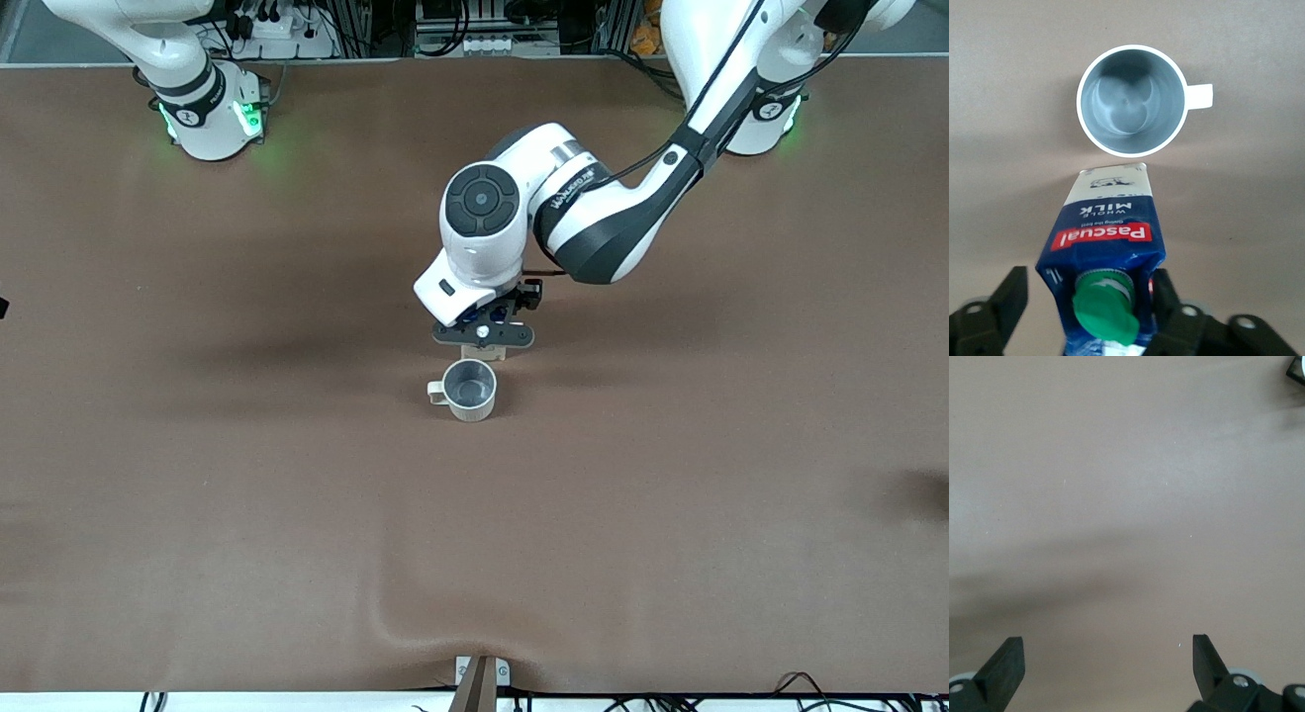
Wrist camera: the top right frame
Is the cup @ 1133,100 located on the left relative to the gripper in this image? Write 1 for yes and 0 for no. 0
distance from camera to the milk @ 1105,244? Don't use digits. Six inches.
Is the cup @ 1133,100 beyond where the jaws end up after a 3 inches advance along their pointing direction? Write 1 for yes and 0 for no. 1
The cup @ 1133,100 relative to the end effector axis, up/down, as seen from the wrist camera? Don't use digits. Up five inches.
